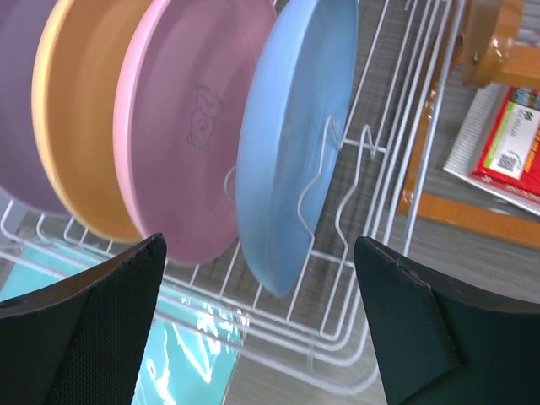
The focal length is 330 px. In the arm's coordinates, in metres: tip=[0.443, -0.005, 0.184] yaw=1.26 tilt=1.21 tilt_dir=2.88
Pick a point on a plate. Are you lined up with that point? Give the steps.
Plate: pixel (191, 56)
Going straight down, the gripper lands at: (266, 249)
Error right in the picture ≈ -0.044 m
Error up in the picture ≈ 0.115 m
Picture right, in the arm's axes = (cos(yaw), sin(yaw)) = (cos(1.26), sin(1.26)) = (0.306, 0.952)
Picture up, in the arm's axes = (-sin(yaw), cos(yaw)) = (-0.952, 0.306)
Move = error right · picture right + error up · picture up = -0.044 · (0.306, 0.952) + 0.115 · (-0.952, 0.306) = (-0.123, -0.007) m
Target = tip + move = (0.443, -0.005) + (-0.123, -0.007) = (0.320, -0.012) m
Length of the move = √((-0.123)² + (-0.007)²) = 0.123 m
Lined up (within 0.02 m)? 0.123 ≥ 0.02, so no
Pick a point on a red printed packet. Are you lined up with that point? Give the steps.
Red printed packet: pixel (509, 162)
Going straight down, the gripper lands at: (266, 249)
Error right in the picture ≈ 0.189 m
Error up in the picture ≈ 0.090 m
Picture right, in the arm's axes = (cos(yaw), sin(yaw)) = (cos(1.26), sin(1.26)) = (0.306, 0.952)
Picture up, in the arm's axes = (-sin(yaw), cos(yaw)) = (-0.952, 0.306)
Move = error right · picture right + error up · picture up = 0.189 · (0.306, 0.952) + 0.090 · (-0.952, 0.306) = (-0.028, 0.207) m
Target = tip + move = (0.443, -0.005) + (-0.028, 0.207) = (0.415, 0.202) m
Length of the move = √((-0.028)² + 0.207²) = 0.209 m
Lined up (within 0.02 m)? 0.209 ≥ 0.02, so no
